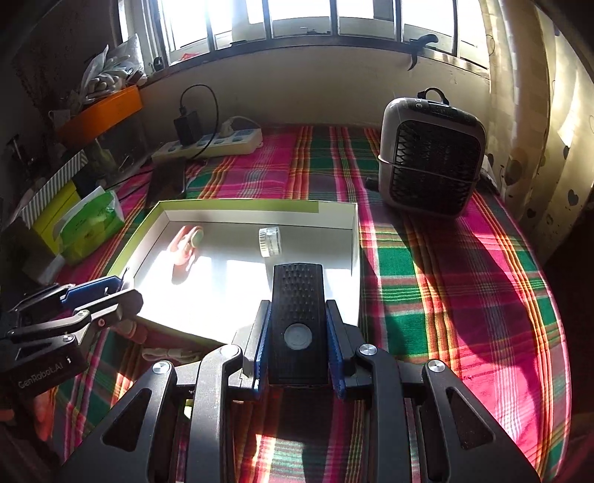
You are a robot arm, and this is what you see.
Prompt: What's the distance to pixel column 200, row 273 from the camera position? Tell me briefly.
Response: Depth: 22cm.

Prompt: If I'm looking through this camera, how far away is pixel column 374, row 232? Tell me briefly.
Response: Around 23cm.

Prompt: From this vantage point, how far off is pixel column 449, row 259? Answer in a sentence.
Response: Its depth is about 20cm.

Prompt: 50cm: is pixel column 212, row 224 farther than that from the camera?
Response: No.

